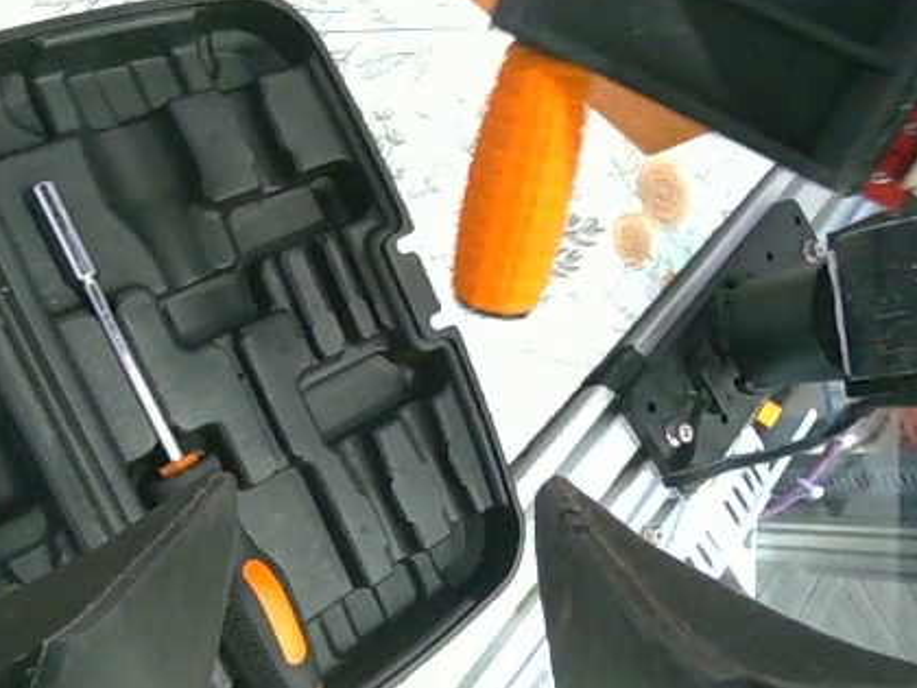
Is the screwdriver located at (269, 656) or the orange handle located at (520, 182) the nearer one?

orange handle

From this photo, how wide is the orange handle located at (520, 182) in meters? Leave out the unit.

0.024

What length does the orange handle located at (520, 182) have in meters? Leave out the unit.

0.059

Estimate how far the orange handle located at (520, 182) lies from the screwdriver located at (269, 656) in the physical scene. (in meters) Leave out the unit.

0.180

